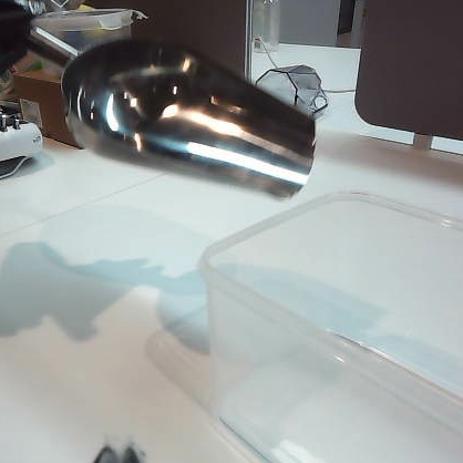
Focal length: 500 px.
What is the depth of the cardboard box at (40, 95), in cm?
76.1
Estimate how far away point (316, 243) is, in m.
0.31
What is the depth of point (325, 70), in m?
1.12
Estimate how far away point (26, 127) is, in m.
0.67
